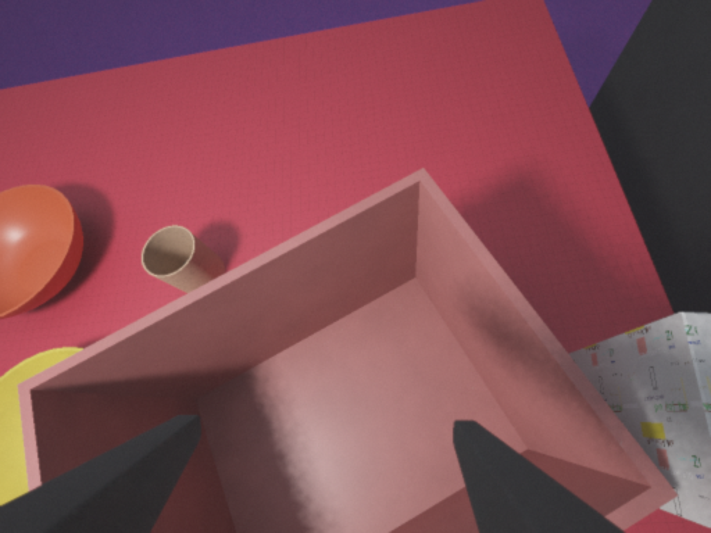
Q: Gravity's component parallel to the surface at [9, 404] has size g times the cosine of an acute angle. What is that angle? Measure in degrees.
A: 32
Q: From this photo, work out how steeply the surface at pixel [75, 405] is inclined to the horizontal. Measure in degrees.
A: 90
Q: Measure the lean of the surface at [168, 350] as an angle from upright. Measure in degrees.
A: 0
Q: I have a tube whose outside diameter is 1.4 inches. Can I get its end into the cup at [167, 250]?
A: yes
